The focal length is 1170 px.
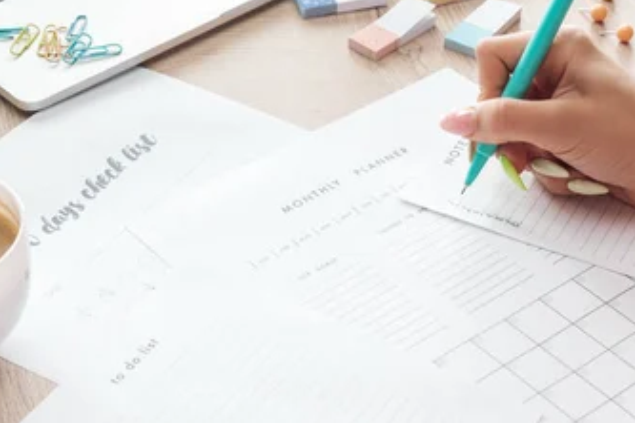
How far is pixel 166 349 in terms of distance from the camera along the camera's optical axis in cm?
70

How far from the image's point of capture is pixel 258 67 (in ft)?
3.05

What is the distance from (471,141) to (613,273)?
0.46ft

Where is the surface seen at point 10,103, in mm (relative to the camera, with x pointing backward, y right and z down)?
(-898, -237, -83)

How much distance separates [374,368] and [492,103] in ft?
0.67

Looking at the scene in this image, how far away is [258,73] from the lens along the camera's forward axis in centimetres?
92

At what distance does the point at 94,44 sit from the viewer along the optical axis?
94cm

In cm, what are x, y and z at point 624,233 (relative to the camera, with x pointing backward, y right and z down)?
(-78, 20, 1)

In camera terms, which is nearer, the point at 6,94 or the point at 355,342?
the point at 355,342

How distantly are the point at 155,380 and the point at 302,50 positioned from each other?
36 cm

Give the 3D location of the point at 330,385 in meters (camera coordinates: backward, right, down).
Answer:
(-0.67, 0.01, 0.10)

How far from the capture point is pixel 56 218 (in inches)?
31.4

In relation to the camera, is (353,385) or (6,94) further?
(6,94)

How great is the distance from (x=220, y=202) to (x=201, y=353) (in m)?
0.14

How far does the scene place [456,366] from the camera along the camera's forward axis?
0.69 meters

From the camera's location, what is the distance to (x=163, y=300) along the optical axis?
0.73 meters

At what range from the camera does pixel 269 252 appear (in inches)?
29.9

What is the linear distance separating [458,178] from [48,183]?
11.4 inches

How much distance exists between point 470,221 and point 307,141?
14cm

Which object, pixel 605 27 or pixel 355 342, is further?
pixel 605 27

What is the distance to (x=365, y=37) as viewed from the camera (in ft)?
3.07
